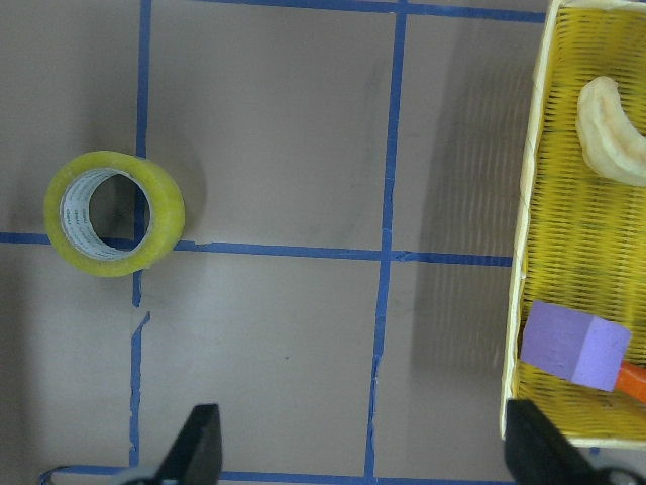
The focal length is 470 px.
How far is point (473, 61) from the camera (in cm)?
45.0
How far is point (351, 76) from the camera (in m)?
0.449
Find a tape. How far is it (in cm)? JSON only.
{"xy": [75, 239], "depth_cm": 41.7}
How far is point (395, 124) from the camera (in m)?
0.455
